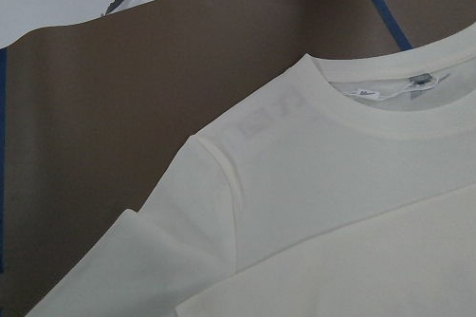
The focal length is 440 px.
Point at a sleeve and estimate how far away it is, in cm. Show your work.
Pixel: (161, 252)
Endpoints: (101, 239), (174, 308)
Size in pixels = sqrt((174 - 101)**2 + (308 - 239)**2) = 100 px
Physical size ~ 8.2 cm
Depth = focal length * physical size / size in pixels = 440 * 8.2 / 100 = 36.1 cm
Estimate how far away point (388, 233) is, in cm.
32.2
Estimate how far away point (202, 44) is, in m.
0.450
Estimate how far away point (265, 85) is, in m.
0.409
